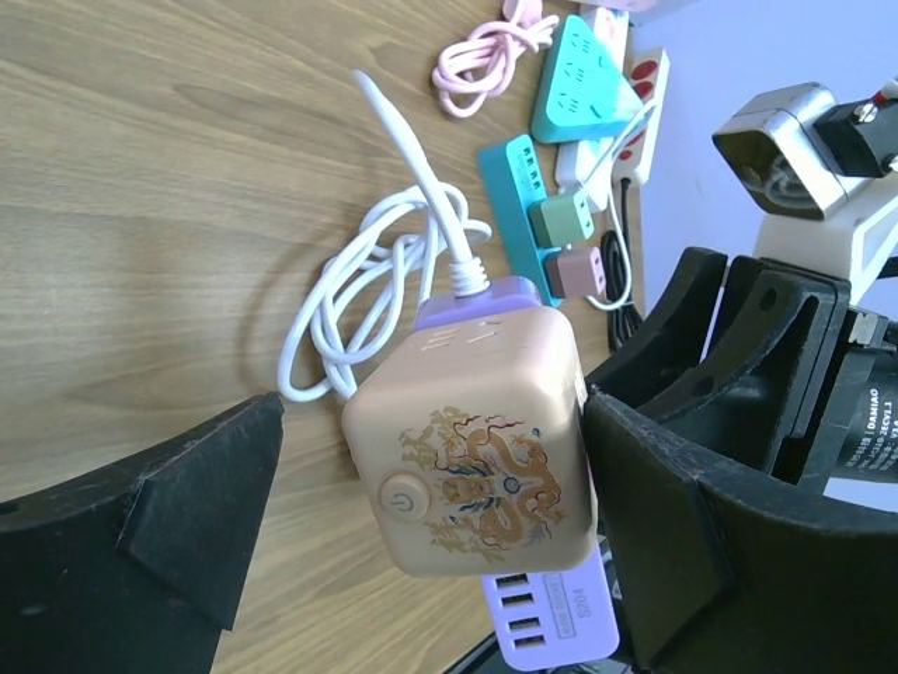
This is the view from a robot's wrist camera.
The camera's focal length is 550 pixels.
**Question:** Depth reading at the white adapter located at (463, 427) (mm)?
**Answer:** 127

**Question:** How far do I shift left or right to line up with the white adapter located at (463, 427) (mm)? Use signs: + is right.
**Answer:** +8

